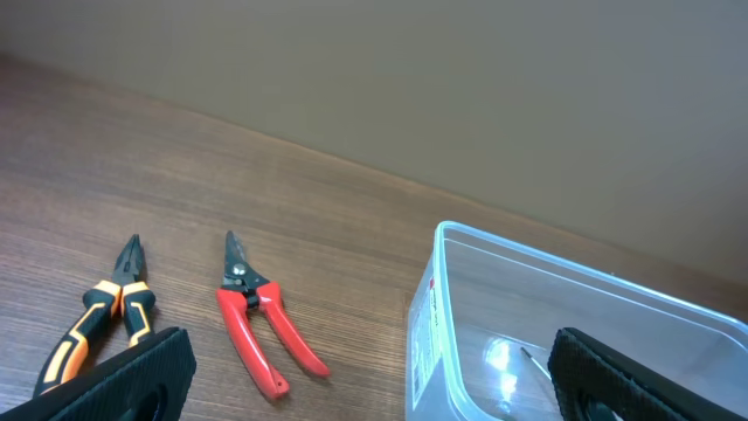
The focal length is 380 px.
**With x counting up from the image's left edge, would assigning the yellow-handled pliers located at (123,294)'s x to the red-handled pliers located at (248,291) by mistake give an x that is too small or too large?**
Too small

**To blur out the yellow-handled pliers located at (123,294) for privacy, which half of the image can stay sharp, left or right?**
Right

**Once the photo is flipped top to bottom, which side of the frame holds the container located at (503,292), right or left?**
Right

